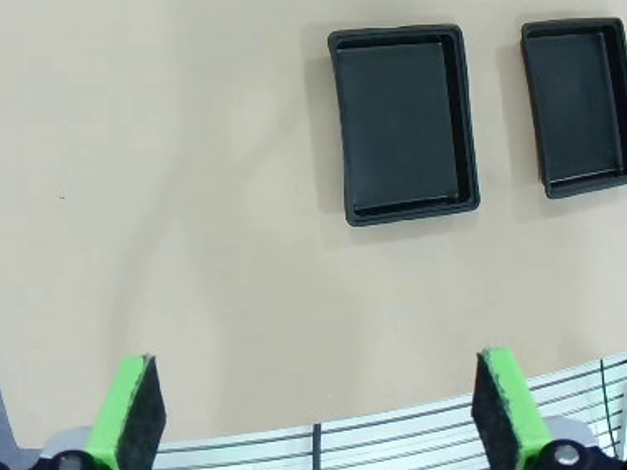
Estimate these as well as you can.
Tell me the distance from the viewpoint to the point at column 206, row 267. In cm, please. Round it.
59 cm
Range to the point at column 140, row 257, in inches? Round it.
23 in
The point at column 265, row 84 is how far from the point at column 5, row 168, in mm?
281 mm
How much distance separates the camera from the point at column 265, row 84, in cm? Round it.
57 cm
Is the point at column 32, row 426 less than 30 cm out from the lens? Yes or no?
no
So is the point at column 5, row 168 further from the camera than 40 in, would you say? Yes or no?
no
